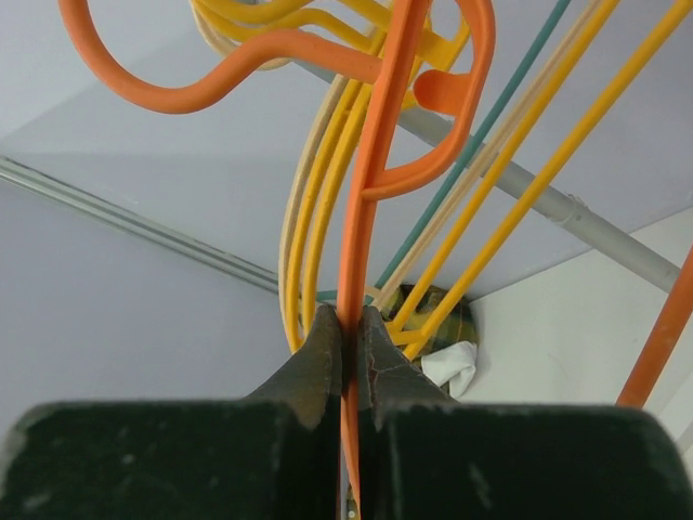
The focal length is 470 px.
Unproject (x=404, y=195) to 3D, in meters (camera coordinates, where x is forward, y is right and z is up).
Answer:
(0.690, 0.086, 0.095)

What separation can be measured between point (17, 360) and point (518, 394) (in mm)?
806

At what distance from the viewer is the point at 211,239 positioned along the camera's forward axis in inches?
36.97

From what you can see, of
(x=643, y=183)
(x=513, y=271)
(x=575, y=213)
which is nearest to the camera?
(x=575, y=213)

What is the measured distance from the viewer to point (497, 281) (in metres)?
0.809

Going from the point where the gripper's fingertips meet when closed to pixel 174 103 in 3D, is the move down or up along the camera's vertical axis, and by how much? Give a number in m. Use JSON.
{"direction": "up", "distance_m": 0.060}

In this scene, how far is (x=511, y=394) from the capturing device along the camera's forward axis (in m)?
0.689

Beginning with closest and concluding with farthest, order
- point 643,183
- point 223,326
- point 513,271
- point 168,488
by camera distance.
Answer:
1. point 168,488
2. point 643,183
3. point 513,271
4. point 223,326

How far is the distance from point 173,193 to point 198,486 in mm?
860

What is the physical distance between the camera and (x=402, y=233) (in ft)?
2.520

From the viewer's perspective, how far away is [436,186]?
2.142 ft

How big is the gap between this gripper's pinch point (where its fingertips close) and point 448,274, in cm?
70.8

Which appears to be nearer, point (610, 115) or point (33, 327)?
point (610, 115)

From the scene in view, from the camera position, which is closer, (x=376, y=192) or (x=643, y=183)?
(x=376, y=192)

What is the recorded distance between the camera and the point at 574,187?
0.584 m

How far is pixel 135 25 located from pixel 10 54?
0.747 ft

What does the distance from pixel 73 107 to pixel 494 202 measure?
0.630m

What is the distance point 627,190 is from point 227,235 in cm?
67.2

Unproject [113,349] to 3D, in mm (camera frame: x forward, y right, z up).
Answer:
(847, -420, -161)

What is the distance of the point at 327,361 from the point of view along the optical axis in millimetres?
97

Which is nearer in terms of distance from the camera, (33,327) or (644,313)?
(644,313)

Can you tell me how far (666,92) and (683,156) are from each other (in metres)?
0.091

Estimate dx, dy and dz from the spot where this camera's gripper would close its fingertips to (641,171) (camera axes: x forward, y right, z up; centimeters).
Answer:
(38.5, 34.2, 12.0)

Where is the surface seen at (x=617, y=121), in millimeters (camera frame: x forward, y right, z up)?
(490, 289, 147)

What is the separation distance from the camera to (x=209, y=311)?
0.943 metres

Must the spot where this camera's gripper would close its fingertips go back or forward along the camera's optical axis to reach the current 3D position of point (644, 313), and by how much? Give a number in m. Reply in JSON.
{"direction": "forward", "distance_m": 0.399}

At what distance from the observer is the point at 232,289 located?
980 mm
